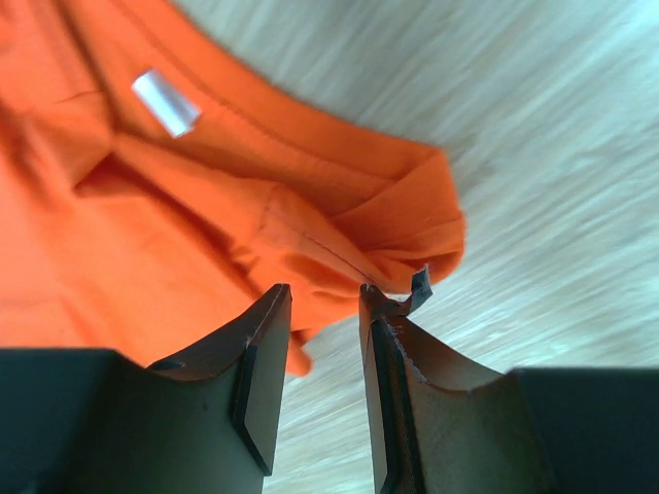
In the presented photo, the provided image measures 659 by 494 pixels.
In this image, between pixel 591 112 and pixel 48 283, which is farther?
pixel 48 283

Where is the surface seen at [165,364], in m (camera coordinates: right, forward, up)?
(-0.030, 0.073, -0.022)

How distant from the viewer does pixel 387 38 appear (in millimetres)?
130

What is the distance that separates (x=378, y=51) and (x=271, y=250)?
3.50 inches

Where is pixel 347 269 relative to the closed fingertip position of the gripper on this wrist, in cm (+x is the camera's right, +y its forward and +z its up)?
(1.0, 1.6, 0.9)

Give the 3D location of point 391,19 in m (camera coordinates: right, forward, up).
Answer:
(0.019, 0.126, 0.072)

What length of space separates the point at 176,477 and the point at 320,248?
0.119 metres

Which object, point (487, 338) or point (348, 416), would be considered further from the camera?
point (348, 416)

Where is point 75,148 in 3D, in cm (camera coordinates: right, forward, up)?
(-11.3, 17.6, 4.3)

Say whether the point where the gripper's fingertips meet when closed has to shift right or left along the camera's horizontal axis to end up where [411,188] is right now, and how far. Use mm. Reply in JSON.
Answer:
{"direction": "right", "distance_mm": 33}

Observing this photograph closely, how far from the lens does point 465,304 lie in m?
0.178

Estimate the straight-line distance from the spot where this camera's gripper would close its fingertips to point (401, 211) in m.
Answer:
0.044

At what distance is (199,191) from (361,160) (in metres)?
0.072

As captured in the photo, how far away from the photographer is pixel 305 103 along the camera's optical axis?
0.151 metres

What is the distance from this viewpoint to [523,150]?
135mm

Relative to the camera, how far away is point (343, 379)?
9.33 inches

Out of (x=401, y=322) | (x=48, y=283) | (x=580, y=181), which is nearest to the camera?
(x=401, y=322)

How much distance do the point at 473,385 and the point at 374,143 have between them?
12.1cm

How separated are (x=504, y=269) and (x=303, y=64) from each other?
111 millimetres

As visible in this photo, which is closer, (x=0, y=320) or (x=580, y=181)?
(x=580, y=181)

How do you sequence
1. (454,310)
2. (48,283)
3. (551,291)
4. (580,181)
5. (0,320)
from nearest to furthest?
1. (580,181)
2. (551,291)
3. (454,310)
4. (48,283)
5. (0,320)

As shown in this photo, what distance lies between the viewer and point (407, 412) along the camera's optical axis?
0.062 m

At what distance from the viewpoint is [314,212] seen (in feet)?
0.542

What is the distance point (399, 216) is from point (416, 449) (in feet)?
0.355

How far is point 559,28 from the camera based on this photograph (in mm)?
114

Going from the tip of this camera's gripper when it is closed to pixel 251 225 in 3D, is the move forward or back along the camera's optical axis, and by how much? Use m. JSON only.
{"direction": "forward", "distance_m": 0.022}

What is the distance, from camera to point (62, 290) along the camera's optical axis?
0.251 m
